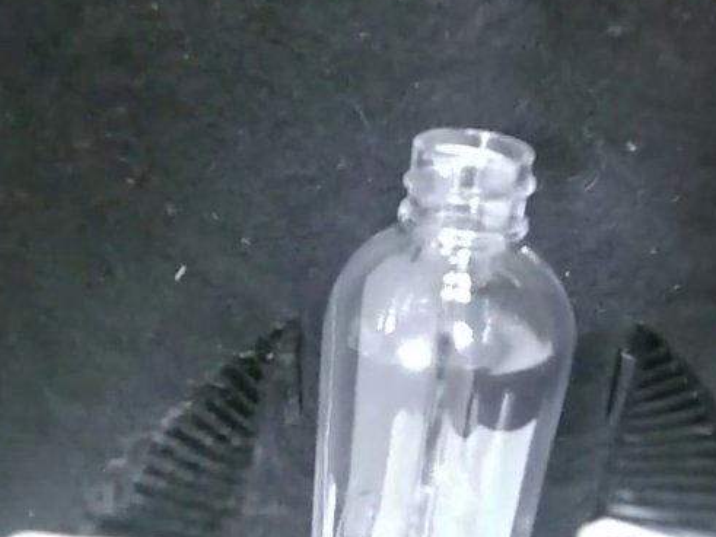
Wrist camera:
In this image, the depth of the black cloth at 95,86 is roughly 119 millimetres.
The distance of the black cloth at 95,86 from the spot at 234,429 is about 66 millimetres.
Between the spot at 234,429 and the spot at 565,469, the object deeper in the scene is the spot at 565,469.
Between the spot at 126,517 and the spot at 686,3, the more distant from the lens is the spot at 686,3.
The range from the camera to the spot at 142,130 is 122 millimetres.
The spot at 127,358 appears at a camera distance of 143 millimetres.
